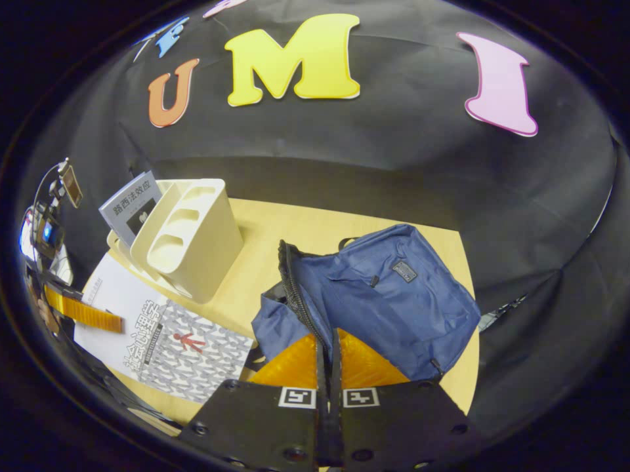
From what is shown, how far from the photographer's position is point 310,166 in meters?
0.508

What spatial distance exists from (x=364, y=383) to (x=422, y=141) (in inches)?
17.77

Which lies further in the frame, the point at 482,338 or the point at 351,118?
the point at 482,338

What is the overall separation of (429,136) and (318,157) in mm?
255

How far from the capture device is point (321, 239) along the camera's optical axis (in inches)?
20.54

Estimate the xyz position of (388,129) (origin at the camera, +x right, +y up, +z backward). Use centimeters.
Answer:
(14.4, 25.1, -37.3)

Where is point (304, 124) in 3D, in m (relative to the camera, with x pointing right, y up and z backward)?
(-0.027, 0.295, -0.439)

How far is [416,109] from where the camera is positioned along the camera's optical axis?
31.7 centimetres

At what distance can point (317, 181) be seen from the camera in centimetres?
53.3

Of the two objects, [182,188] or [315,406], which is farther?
[182,188]

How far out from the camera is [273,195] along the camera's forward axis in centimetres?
63.4

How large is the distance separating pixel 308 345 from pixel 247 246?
0.449m

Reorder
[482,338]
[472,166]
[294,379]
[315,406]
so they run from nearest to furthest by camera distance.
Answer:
[315,406] → [294,379] → [472,166] → [482,338]

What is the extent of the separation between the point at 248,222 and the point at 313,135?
0.320 metres

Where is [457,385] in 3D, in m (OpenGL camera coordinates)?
(0.251, -0.291, -0.224)

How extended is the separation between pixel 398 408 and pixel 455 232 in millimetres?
568

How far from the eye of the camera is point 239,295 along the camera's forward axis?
421 millimetres

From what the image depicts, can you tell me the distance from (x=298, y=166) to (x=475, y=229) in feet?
1.570

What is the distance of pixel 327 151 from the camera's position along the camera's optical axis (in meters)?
0.462

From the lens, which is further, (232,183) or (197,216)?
(232,183)

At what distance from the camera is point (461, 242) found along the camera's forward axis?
46.9 cm

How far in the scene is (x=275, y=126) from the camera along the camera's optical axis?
1.532 ft

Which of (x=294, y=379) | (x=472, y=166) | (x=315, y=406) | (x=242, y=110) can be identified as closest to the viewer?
(x=315, y=406)
